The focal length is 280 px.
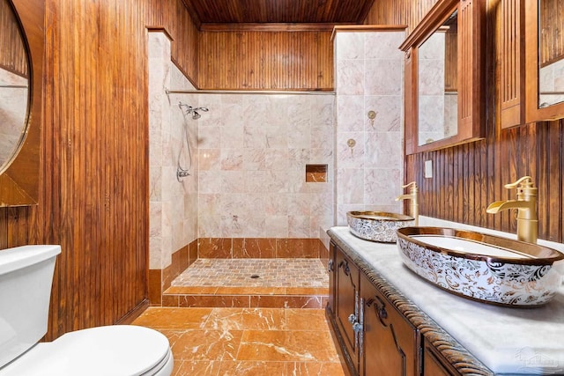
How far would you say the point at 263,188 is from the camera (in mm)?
3480

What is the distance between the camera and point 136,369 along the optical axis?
2.95 ft

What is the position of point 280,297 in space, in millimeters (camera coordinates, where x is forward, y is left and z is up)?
(2324, 11, -916)

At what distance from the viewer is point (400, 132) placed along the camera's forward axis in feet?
7.80

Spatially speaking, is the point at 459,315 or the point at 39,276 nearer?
the point at 459,315

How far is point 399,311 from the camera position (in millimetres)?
761

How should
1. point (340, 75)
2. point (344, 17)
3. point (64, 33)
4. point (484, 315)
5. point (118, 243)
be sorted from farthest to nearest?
point (344, 17) > point (340, 75) > point (118, 243) > point (64, 33) > point (484, 315)

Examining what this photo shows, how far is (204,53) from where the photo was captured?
11.4 feet

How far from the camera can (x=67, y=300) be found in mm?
1445

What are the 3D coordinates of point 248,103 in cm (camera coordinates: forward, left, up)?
(346, 42, 105)

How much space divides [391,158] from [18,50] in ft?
7.84

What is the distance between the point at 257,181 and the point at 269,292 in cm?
149

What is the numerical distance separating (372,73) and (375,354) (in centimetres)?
216

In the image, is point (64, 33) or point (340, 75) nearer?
point (64, 33)

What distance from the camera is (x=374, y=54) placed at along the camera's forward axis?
7.81 feet

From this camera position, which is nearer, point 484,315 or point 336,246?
point 484,315

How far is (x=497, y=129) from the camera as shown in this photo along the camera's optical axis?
47.6 inches

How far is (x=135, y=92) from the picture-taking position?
2.14m

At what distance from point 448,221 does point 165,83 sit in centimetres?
241

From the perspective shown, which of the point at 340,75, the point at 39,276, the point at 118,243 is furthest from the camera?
the point at 340,75

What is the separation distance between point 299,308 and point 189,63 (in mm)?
2825

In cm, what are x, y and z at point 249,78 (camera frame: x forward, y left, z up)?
(349, 41, 138)

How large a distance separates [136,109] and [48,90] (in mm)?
844
